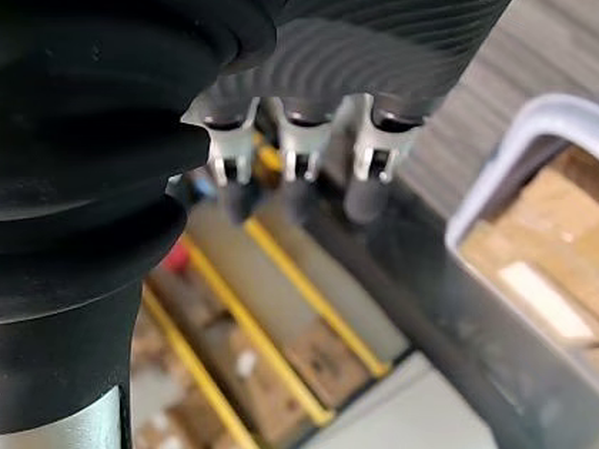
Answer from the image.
What depth does the camera see the spot at column 196, row 127 at? 0.069 m
I'd like to know which is nearer the camera: the spot at column 320, row 43 or the spot at column 569, row 345. the spot at column 320, row 43
What's the camera depth reading for the spot at column 405, row 76? 0.093 m
depth from camera for the spot at column 417, row 71 0.091 m
At what distance from the camera does the spot at column 489, row 221 appear? 0.559 m
How far away does the spot at column 40, row 217 sit from the point where this was shot? 0.054 m
If you stretched a string from the spot at column 489, row 221 straight to the spot at column 569, row 345, how long would it be? 0.221 m
Based on this photo, what's the distance between the spot at column 405, row 76 and the spot at column 40, row 217? 0.073 m
